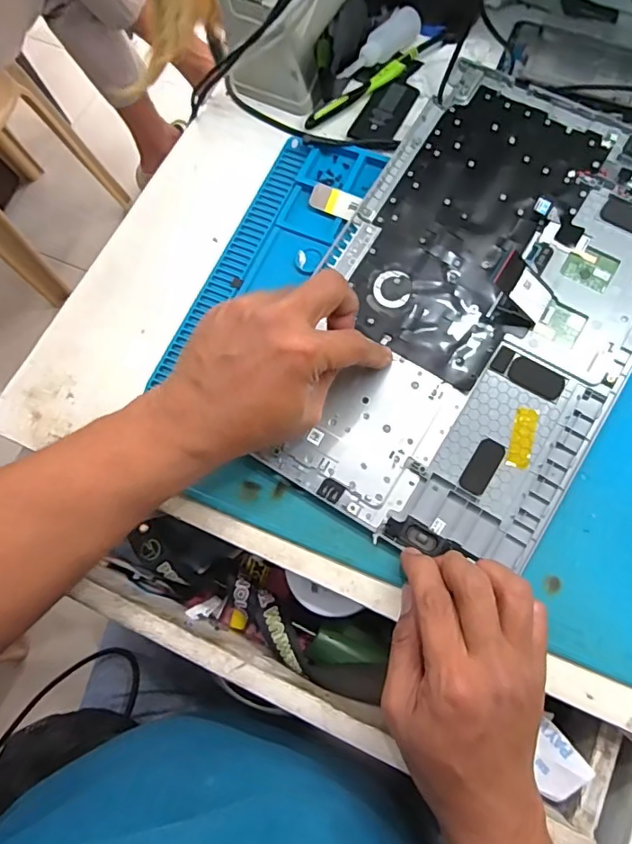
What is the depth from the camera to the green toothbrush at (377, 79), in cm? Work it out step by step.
Edges: (307, 118), (444, 43)
Physical span across the line of sight: about 14.1 cm
Span in pixels = sqrt((444 - 307)^2 + (118 - 43)^2) = 156 px
Focal length: about 530 px
Distance = focal length * physical span / span in pixels = 530 * 14.1 / 156 = 47.9 cm
